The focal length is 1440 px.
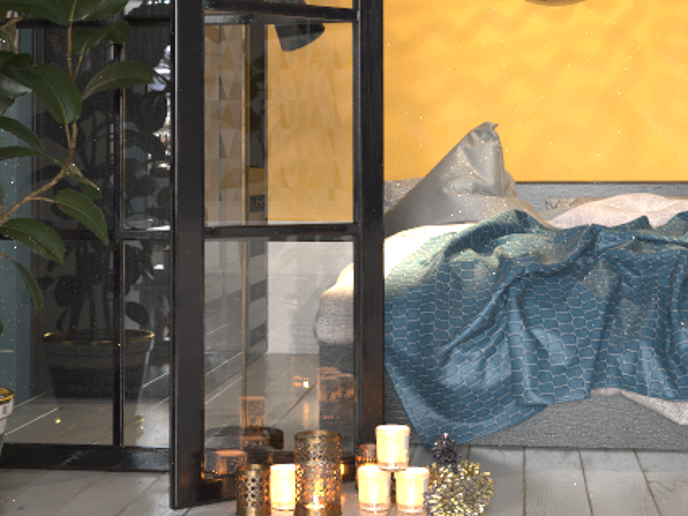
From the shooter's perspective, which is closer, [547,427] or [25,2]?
[25,2]

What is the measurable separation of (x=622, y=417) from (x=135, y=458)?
1409 mm

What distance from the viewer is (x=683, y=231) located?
466 centimetres

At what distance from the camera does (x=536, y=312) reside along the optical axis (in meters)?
4.19

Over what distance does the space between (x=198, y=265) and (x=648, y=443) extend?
1552mm

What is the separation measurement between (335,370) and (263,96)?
28.8 inches

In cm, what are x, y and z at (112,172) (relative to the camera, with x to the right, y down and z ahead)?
(-63, -23, 387)

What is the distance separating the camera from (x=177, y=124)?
3.37 m

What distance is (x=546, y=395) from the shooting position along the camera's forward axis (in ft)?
13.4

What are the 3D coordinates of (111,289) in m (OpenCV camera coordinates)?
(-0.63, 0.08, 3.89)

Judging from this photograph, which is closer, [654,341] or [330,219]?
[330,219]

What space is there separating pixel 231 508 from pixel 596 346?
122 cm

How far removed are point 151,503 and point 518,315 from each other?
121cm

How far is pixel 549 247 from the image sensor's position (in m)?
4.42

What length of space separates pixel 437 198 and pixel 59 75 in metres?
2.32

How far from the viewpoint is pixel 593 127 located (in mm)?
6318

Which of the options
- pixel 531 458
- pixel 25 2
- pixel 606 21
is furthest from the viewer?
pixel 606 21

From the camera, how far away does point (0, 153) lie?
3.22 metres

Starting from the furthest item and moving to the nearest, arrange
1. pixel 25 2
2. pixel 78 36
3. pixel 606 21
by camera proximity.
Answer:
pixel 606 21
pixel 78 36
pixel 25 2

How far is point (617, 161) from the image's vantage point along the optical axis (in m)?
6.31

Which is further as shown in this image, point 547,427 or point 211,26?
point 547,427

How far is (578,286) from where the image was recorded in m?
4.25

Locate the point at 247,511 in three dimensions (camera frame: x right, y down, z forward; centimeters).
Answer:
(-23, 59, 339)
